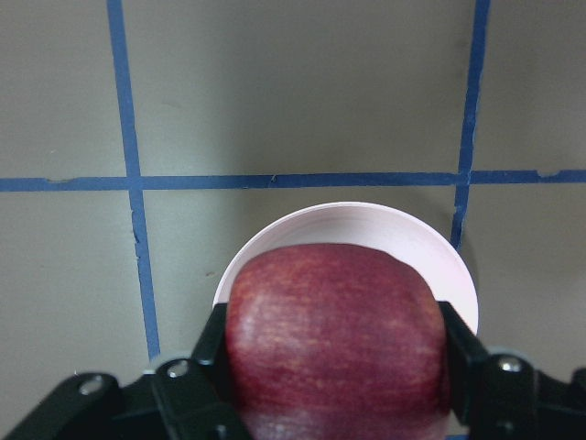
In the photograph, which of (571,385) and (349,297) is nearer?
(571,385)

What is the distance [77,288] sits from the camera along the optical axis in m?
0.332

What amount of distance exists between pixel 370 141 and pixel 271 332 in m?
0.210

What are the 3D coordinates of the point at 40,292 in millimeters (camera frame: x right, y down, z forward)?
(-202, 58, 333)

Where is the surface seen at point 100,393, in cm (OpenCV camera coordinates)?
(-4.6, 4.0, 9.7)

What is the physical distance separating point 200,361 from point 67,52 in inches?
10.21

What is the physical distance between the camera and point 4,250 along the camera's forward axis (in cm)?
32.2

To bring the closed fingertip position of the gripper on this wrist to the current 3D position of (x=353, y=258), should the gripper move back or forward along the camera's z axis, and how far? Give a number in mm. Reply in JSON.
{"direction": "back", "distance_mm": 18}

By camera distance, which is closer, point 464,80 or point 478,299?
point 464,80

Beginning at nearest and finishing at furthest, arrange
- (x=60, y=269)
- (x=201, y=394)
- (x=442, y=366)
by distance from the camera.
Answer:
(x=201, y=394), (x=442, y=366), (x=60, y=269)

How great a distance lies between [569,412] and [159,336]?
0.309 m

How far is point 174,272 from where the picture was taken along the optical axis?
1.083ft

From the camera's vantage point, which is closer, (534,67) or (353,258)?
(353,258)

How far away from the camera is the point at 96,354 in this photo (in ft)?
1.147

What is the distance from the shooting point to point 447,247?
297 mm

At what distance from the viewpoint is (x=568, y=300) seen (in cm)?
34.4

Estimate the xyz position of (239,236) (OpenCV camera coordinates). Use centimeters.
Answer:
(-4.6, 1.4, 32.3)

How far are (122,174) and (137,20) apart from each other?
0.341 feet

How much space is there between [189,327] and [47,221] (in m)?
0.133

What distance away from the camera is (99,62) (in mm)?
286

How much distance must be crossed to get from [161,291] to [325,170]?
158mm

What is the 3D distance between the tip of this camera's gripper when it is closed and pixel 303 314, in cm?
3.9

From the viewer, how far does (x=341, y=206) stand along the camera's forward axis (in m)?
0.289

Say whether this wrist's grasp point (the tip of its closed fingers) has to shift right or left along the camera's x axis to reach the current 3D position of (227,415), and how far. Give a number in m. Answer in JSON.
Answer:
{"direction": "left", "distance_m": 0.026}

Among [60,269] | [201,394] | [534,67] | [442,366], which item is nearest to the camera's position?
[201,394]

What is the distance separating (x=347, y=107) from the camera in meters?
0.297

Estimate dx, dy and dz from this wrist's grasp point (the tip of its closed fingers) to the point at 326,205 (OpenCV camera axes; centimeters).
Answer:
(0.6, -4.7, 12.9)
